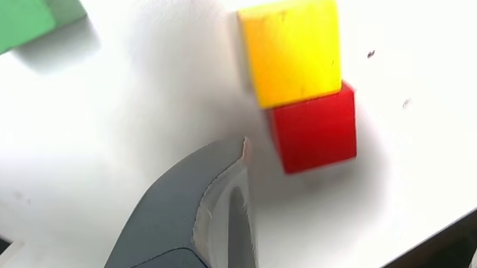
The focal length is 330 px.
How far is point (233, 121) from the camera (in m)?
0.20
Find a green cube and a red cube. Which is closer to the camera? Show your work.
Green cube: pixel (11, 7), depth ≈ 12.4 cm
Red cube: pixel (315, 131), depth ≈ 16.1 cm
Comparison: 12.4 < 16.1
Closer to the camera: green cube
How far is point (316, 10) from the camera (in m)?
0.13
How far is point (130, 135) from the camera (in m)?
0.20
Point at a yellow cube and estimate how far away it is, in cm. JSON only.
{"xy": [291, 50], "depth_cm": 14.0}
